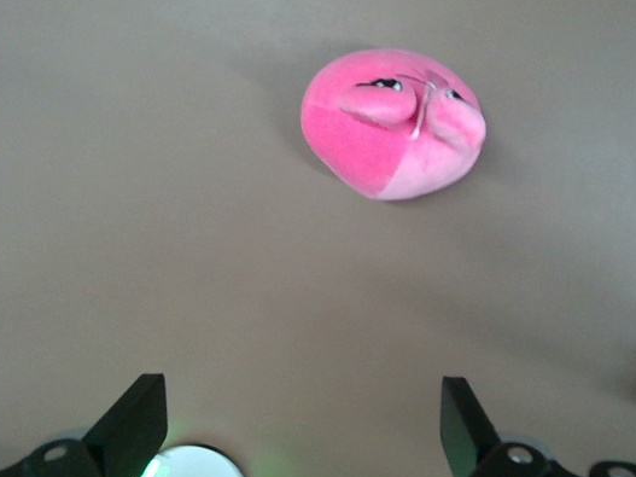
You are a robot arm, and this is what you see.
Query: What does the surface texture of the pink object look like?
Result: Soft and plush
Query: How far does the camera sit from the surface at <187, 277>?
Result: about 63.9 centimetres
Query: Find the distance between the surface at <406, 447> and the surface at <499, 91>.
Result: about 49.8 centimetres
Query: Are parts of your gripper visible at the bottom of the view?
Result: Yes, dark gripper parts are visible in both bottom corners.
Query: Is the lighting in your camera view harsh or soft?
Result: Soft and fairly dim
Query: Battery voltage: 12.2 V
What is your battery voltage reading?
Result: 12.2 V
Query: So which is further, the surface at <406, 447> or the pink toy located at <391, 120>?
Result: the surface at <406, 447>
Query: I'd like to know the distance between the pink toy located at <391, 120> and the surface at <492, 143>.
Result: about 21.0 centimetres
